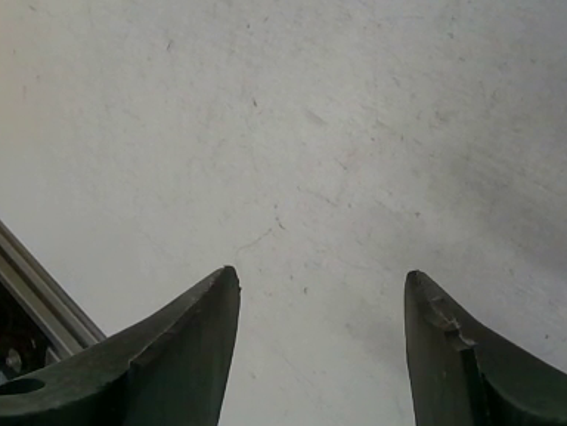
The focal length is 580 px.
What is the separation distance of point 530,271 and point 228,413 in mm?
198

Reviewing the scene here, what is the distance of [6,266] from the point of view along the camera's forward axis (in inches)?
19.45

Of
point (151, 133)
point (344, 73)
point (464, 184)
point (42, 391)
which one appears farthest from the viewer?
point (151, 133)

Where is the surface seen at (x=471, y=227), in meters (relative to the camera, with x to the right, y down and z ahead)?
(0.070, 0.005, 0.208)

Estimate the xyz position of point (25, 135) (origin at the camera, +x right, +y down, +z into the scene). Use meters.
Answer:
(-0.182, -0.055, 0.432)

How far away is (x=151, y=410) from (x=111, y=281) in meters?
0.312

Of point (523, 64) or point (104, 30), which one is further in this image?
point (104, 30)

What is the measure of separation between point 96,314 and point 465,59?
1.005 feet

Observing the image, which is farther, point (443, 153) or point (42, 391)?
point (443, 153)

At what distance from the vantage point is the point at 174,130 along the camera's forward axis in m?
0.316

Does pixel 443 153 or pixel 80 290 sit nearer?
pixel 443 153

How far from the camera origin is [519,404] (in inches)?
2.43

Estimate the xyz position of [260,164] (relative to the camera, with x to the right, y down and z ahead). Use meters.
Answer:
(-0.010, -0.023, 0.277)

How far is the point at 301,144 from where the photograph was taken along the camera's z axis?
0.844ft

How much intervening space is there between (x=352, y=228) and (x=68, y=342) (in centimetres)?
28.7

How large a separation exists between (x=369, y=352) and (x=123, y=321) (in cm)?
19.5

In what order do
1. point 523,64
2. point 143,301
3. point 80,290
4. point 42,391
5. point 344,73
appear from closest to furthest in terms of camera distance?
point 42,391 → point 523,64 → point 344,73 → point 143,301 → point 80,290

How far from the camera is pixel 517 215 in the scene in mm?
195

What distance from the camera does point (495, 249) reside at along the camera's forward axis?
0.665 feet

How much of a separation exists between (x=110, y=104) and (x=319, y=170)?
16.1cm

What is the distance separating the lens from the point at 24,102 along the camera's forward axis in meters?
0.425

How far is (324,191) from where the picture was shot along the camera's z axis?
0.253 meters

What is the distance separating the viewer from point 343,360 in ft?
0.856
